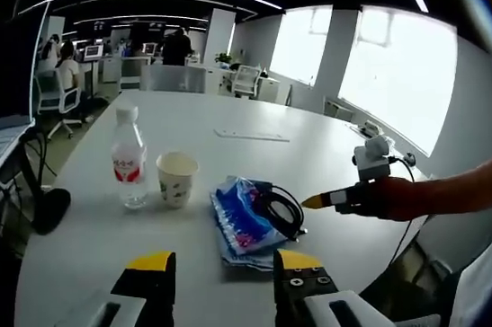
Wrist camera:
<question>Measure longest side of the white paper cup at column 178, row 167. Measure in inches.</question>
<answer>3.8 inches</answer>
<question>What's the camera's distance to the white paper cup at column 178, row 167, in inches?</question>
<answer>12.9 inches</answer>
